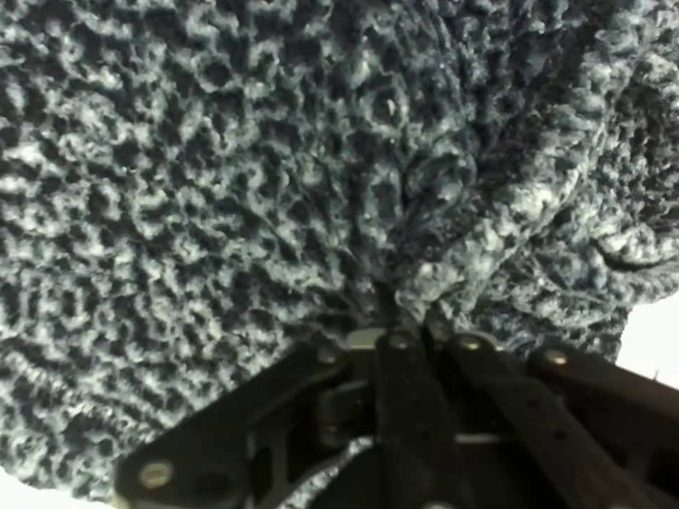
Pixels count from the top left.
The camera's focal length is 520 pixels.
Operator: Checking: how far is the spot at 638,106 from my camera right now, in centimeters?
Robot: approx. 16.5 cm
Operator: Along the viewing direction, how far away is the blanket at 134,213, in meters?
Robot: approx. 0.158 m
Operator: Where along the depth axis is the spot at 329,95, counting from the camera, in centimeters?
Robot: approx. 15.1 cm
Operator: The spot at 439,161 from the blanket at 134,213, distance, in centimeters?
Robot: approx. 9.3 cm
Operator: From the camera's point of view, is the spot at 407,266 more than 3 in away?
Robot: yes
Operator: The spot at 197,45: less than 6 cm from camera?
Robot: no
